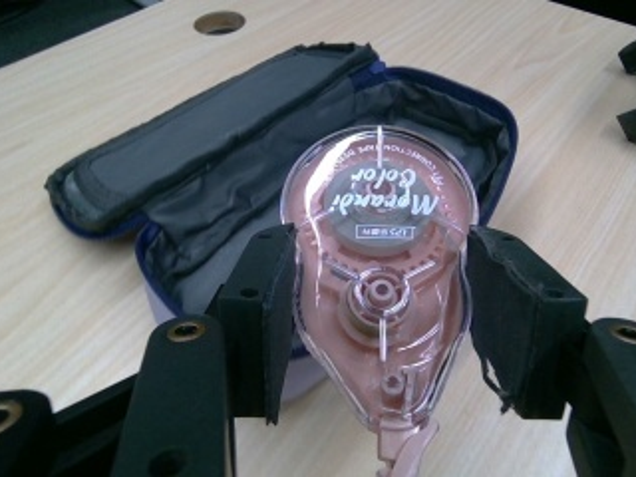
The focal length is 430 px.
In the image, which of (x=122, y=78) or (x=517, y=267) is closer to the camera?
(x=517, y=267)

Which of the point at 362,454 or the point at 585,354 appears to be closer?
the point at 585,354

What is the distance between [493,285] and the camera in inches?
3.39

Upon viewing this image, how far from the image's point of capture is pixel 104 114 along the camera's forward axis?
339 millimetres

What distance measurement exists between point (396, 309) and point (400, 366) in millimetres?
12

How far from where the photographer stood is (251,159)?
257mm

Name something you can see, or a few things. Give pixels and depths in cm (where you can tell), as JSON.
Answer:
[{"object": "clear pink correction-tape dispenser", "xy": [380, 279]}, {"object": "case", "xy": [253, 150], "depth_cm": 25.6}]

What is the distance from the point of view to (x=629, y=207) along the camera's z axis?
0.844 ft

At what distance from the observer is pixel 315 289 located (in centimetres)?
9.8

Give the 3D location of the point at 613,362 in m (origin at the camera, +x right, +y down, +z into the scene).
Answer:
(0.042, 0.018, 0.058)

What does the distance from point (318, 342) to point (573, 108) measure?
0.327 metres

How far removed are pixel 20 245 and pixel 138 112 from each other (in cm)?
13.2

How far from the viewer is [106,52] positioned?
0.399m

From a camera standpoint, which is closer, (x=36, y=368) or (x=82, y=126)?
(x=36, y=368)

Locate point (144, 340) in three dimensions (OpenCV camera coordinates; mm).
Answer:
(-86, 51, 219)

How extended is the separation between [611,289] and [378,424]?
7.90 inches

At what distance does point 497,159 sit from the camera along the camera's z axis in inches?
9.98

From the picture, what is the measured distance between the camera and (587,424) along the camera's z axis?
0.066 meters
